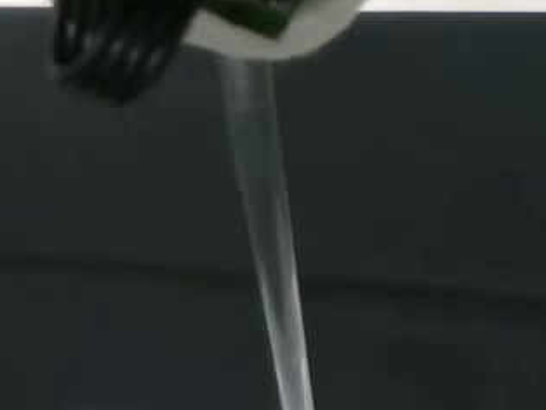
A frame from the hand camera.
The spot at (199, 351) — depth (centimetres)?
It's about 54.4 cm away.

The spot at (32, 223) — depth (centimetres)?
It's about 64.5 cm away.

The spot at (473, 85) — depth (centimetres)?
It's about 74.9 cm away.

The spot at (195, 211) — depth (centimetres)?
It's about 64.8 cm away.

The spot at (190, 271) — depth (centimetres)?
It's about 59.9 cm away.

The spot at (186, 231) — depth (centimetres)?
It's about 63.0 cm away.

